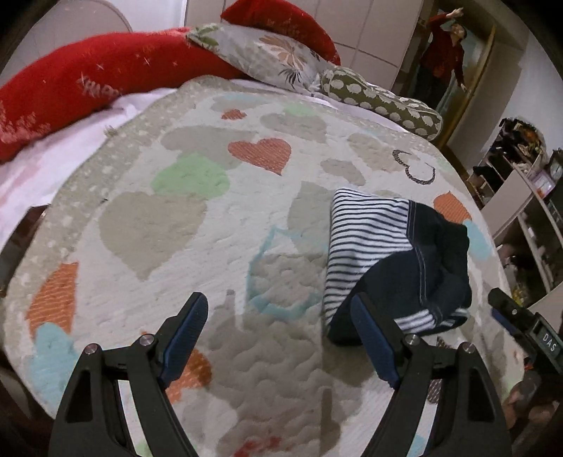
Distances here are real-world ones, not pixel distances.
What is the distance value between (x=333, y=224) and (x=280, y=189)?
3.18 inches

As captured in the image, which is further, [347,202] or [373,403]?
[347,202]

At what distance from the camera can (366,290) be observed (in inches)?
6.03

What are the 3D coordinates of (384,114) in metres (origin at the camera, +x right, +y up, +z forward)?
(0.317, 0.368, 0.523)

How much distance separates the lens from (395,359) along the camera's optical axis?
6.3 cm

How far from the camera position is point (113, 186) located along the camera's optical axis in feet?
0.683

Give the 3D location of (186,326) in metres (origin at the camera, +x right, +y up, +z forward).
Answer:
(-0.042, -0.040, 0.085)

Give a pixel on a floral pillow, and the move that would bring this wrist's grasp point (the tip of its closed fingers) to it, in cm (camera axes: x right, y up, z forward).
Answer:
[274,56], offset (-1.4, 52.6, 30.9)

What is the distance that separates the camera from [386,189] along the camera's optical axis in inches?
11.57

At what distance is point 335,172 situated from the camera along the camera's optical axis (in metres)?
0.290

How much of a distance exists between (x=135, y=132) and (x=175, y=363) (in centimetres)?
36.2

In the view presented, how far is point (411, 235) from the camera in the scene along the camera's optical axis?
0.588 ft

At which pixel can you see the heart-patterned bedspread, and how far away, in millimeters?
(197, 224), 200 millimeters

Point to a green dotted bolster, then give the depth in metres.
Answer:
(383, 101), 0.497 metres

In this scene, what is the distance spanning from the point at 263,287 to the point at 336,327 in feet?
0.219

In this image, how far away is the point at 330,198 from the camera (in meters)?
0.255

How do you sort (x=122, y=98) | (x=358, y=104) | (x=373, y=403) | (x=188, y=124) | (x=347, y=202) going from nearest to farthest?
(x=373, y=403) < (x=347, y=202) < (x=188, y=124) < (x=122, y=98) < (x=358, y=104)

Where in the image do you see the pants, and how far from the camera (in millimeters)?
[397,259], 163 millimeters

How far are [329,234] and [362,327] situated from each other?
13.5cm

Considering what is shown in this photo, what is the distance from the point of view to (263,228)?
0.690ft

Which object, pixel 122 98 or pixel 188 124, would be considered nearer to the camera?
pixel 188 124
